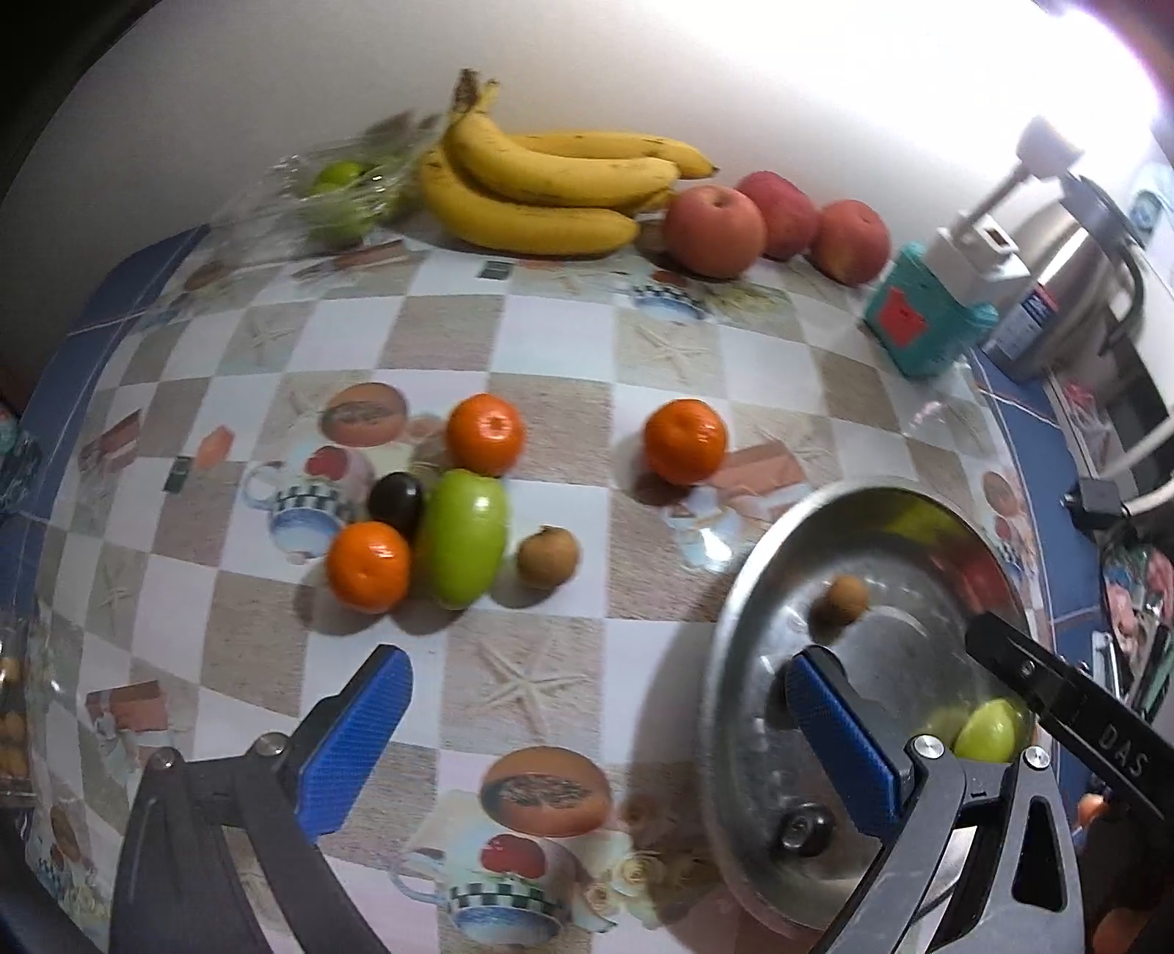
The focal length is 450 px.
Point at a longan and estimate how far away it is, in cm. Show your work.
Pixel: (547, 556)
Edge pixels: (521, 578), (574, 538)
Span in pixels = √((574 - 521)² + (578 - 538)²) = 66 px
True span ≈ 2.7 cm
Distance from the camera = focal length × true span / span in pixels = 450 × 2.7 / 66 = 18.4 cm
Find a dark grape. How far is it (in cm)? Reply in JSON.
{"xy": [395, 503], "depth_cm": 17.9}
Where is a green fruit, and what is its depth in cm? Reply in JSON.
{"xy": [467, 536], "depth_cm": 16.4}
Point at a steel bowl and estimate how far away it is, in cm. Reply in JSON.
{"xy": [734, 624], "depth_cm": 16.1}
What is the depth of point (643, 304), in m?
0.263
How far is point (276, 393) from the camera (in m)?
0.213
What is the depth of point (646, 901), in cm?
14.0
